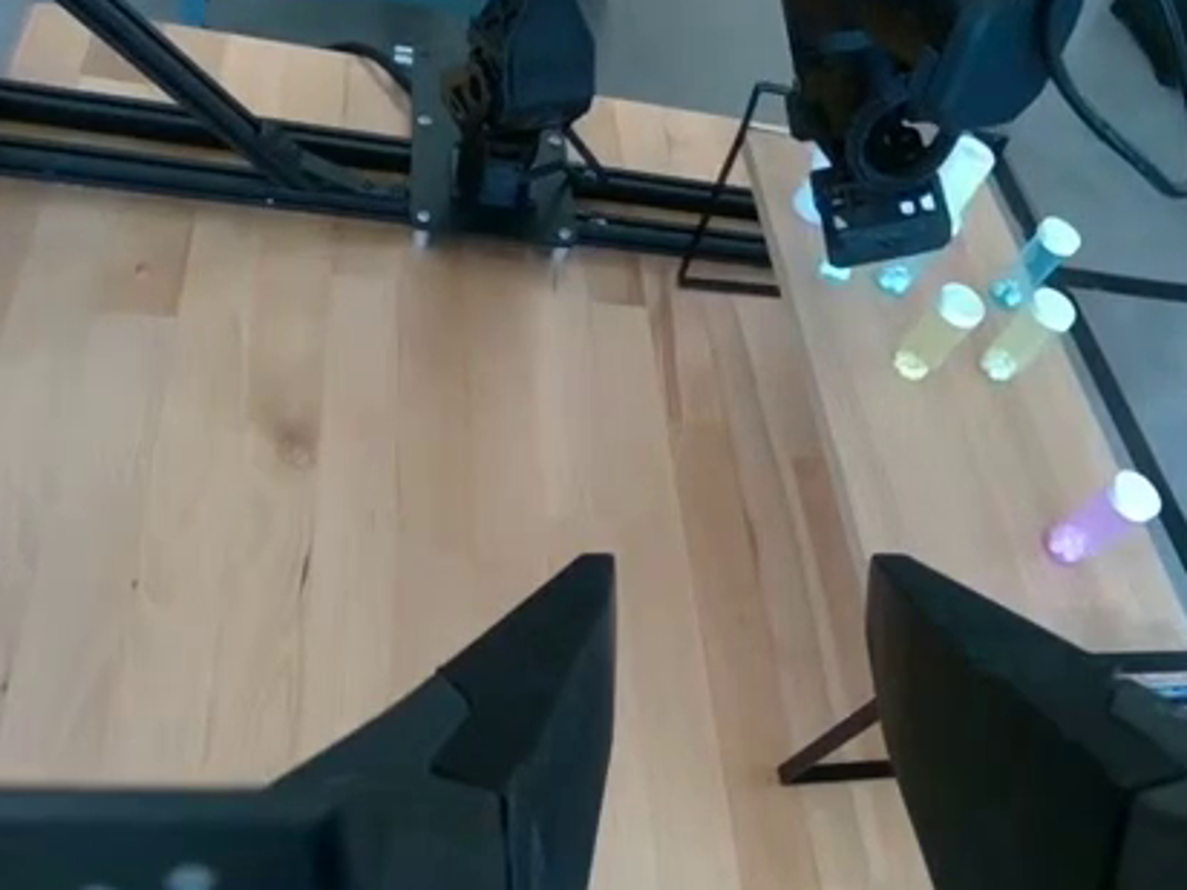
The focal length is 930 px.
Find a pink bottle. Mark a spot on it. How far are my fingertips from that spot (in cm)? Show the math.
Where the fingertips would meet: pixel (727, 604), depth ≈ 10.9 cm
Pink bottle: pixel (1125, 505), depth ≈ 47.0 cm
Forward = object depth - fingertip depth = 47.0 - 10.9 = 36.1 cm
Right of the fingertips ≈ 23.8 cm
Down from the fingertips ≈ 1.1 cm
Total distance = √(forward² + right² + down²) = √(36.1² + 23.8² + 1.1²) = 43.3 cm
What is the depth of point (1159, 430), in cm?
226.4
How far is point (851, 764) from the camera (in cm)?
57.2
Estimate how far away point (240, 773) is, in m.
0.471
